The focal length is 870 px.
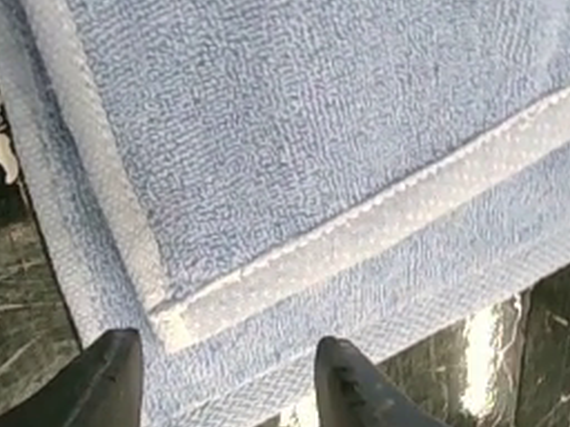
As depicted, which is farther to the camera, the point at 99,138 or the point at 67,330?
the point at 67,330

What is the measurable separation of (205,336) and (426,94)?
0.074 meters

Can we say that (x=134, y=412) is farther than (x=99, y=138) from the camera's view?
No

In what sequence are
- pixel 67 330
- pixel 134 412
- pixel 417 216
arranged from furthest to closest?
pixel 417 216, pixel 67 330, pixel 134 412

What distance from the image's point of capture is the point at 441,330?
0.824 ft

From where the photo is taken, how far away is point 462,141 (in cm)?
21.1

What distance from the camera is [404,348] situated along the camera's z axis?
0.237 m

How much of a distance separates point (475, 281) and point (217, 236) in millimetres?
90

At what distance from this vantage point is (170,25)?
15.9cm

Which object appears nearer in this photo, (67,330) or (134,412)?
(134,412)

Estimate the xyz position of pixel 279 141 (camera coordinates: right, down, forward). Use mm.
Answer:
(-1, -15, 183)

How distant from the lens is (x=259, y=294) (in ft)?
0.635

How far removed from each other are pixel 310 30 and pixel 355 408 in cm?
8.9

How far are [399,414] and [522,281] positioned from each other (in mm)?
156

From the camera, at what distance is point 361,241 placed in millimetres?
204

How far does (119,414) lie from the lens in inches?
4.79

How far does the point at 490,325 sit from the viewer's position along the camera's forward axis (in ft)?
0.863

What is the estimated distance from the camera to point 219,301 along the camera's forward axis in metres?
0.189

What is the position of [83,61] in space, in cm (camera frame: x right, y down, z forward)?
(-3.5, -2.6, 15.0)

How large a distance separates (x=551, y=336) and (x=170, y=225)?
157 millimetres

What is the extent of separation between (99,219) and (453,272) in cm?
10.5

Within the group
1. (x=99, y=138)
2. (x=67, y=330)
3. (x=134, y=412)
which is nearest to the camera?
(x=134, y=412)

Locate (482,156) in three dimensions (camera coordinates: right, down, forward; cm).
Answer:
(4.8, -1.4, 21.6)
